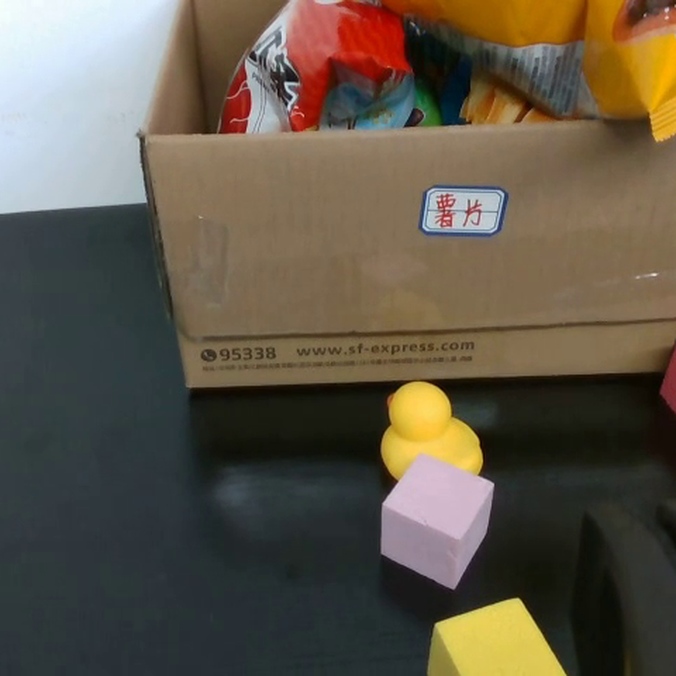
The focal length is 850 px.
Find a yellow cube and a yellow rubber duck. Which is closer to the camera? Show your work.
Yellow cube: at (497, 640), depth ≈ 31.7 cm
Yellow rubber duck: at (421, 423), depth ≈ 41.1 cm
Comparison: 31.7 < 41.1
Closer to the camera: yellow cube
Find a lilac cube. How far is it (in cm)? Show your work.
Location: (437, 507)
Edges: (409, 568), (459, 469)
Apparent size = sqrt((459 - 409)^2 + (568 - 469)^2) = 111 px
True size ≈ 5.0 cm
Depth = focal length * true size / apparent size = 850 * 5.0 / 111 = 38.3 cm
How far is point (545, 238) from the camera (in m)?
0.415
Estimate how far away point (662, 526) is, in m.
0.105
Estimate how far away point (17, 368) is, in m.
0.508
